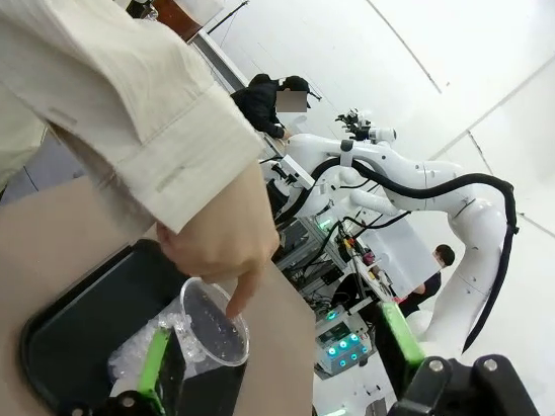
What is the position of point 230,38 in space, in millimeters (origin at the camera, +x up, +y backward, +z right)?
(1897, -3778, -522)

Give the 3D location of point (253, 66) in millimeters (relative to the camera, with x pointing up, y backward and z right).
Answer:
(1577, -3852, -261)

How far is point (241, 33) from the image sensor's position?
12.324 ft

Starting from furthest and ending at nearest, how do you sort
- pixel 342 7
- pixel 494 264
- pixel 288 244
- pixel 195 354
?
pixel 342 7 → pixel 288 244 → pixel 494 264 → pixel 195 354

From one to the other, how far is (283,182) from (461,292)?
464 mm

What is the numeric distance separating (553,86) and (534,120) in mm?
573

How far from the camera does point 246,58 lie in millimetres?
3828

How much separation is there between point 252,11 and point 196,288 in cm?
404.5

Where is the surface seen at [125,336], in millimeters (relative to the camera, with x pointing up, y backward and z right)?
(-156, -402, -187)

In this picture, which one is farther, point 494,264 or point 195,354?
point 494,264

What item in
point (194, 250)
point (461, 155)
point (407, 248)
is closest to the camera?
point (194, 250)

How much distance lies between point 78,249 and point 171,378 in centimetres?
37.7

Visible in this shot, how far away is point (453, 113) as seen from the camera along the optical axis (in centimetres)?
381.2

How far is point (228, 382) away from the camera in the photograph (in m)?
0.51

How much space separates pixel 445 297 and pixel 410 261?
5.867 ft

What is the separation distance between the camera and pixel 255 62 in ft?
12.58

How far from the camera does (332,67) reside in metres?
3.81

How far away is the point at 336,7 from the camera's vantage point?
361.1 cm

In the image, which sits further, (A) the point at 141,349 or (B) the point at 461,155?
(B) the point at 461,155

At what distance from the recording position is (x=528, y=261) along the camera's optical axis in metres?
3.07

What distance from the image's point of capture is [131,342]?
0.34 metres

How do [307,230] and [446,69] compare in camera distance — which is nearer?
[307,230]

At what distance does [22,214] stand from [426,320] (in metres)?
0.87
